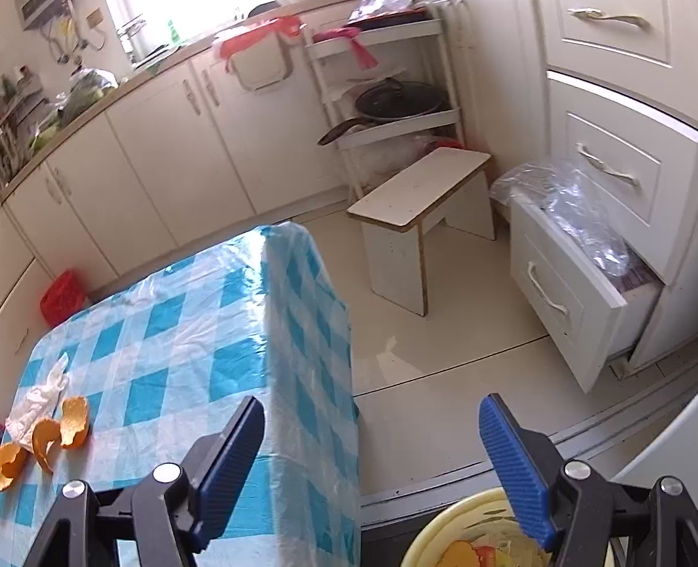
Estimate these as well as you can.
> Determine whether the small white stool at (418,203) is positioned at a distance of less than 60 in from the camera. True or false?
True.
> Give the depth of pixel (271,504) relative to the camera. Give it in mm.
Maybe 183 mm.
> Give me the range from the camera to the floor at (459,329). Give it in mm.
It's roughly 766 mm from the lens.
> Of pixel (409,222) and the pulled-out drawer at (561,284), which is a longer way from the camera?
That would be pixel (409,222).
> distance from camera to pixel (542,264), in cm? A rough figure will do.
Roughly 55 cm from the viewpoint.
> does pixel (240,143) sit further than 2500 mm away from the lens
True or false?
False.
